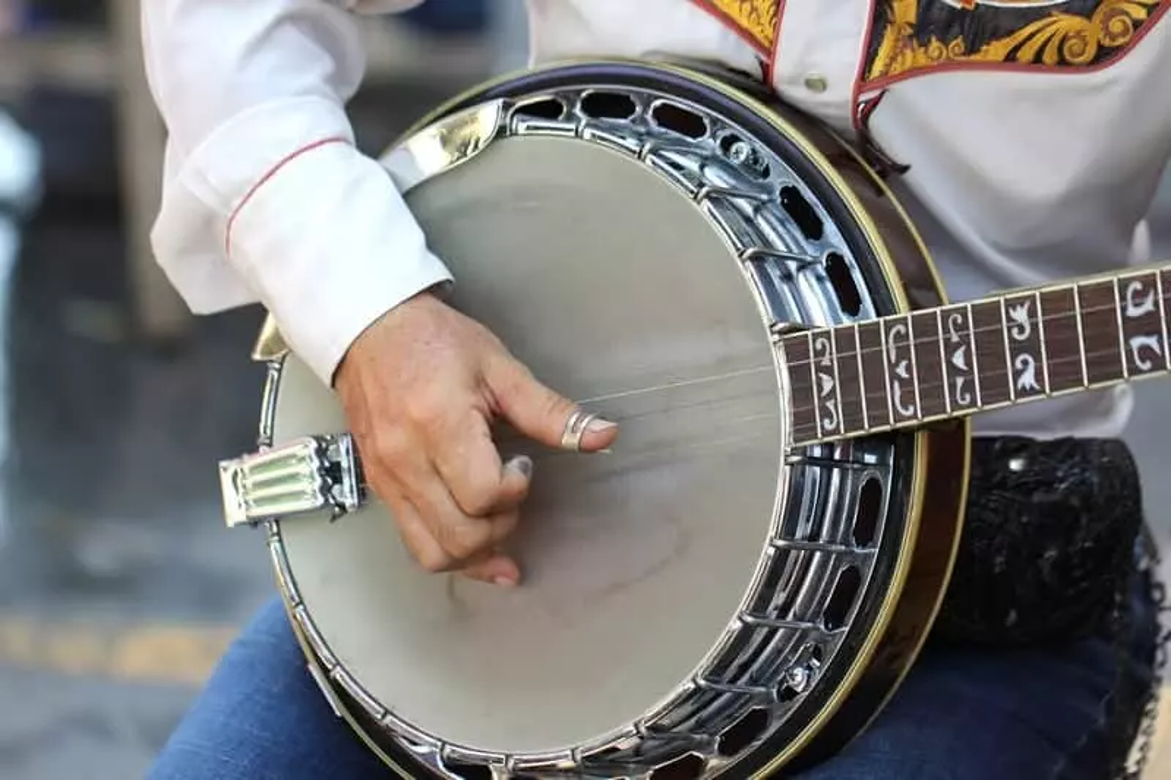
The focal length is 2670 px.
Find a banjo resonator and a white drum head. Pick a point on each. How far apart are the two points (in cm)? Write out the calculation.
Banjo resonator: pixel (712, 448), depth ~ 116.0 cm
White drum head: pixel (583, 514), depth ~ 120.2 cm
Gap across the image ~ 6.4 cm
Depth gap = 120.2 - 116.0 = 4.2 cm
Distance = sqrt(gap across the image**2 + depth gap**2) = sqrt(6.4**2 + 4.2**2) = 7.7 cm
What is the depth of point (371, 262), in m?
1.24
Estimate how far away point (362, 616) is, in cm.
125.7
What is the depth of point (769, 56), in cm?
121.8
